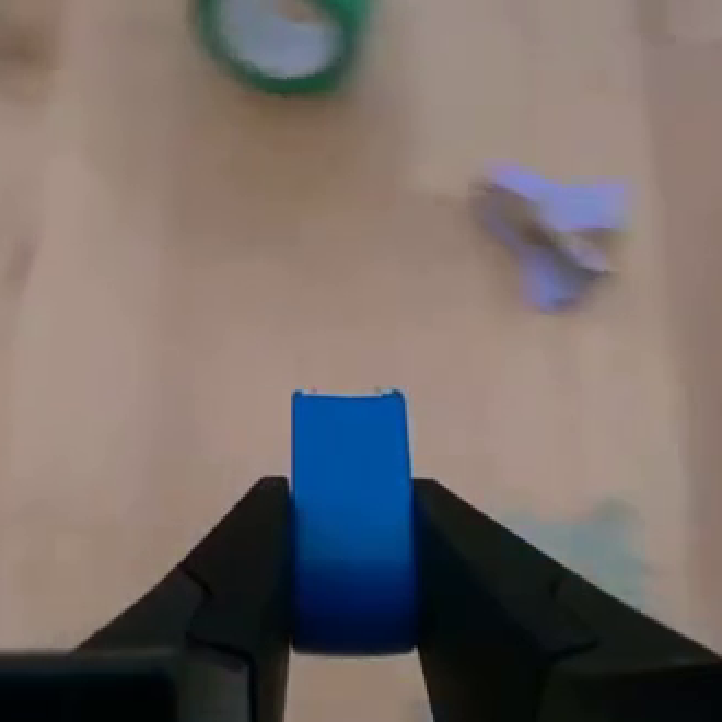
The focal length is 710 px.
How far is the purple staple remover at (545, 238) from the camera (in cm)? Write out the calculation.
Real size: about 4.3 cm
Opposite edges: (534, 302), (556, 183)
Size in the image = sqrt((556 - 534)^2 + (302 - 183)^2) = 121 px
Distance = focal length * real size / size in the image = 710 * 4.3 / 121 = 25.2 cm
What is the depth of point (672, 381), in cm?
25.6
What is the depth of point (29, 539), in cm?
22.7
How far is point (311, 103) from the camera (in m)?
0.275
